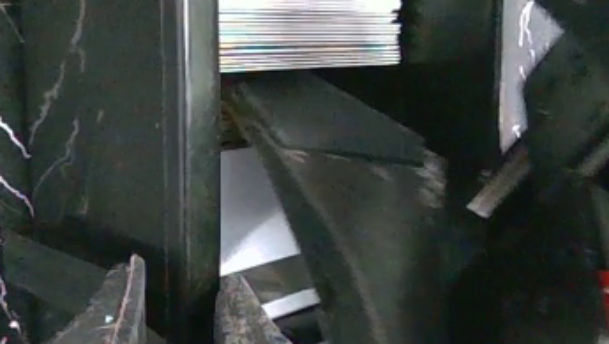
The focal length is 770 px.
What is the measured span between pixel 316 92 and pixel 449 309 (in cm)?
6.5

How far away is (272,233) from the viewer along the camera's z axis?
0.221 m

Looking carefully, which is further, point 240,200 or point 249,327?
point 240,200

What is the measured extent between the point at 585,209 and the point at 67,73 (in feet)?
0.368

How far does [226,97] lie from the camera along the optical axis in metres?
0.189

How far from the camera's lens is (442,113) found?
0.744ft

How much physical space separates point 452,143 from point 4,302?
133 mm

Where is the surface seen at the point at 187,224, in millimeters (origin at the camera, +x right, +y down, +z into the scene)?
(-22, 10, 141)

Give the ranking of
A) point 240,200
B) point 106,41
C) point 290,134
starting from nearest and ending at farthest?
point 106,41 → point 290,134 → point 240,200

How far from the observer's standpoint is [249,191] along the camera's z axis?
8.35 inches

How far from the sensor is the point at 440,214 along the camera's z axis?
0.192 meters

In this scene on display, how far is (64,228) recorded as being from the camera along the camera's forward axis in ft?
0.597

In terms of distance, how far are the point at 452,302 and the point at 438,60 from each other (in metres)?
0.079

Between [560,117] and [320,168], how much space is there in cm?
5.2

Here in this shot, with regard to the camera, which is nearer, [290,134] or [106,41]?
[106,41]

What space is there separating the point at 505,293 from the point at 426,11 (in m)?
0.095

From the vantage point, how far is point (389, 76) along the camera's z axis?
23.2cm

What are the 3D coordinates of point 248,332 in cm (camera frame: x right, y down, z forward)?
(-0.8, 2.2, 10.5)

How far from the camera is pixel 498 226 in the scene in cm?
19.2

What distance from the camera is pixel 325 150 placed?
185 millimetres

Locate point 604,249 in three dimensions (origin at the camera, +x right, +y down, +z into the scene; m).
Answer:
(0.050, 0.013, 0.137)

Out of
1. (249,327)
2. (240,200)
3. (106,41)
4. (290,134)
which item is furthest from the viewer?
(240,200)

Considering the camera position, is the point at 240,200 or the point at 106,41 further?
the point at 240,200
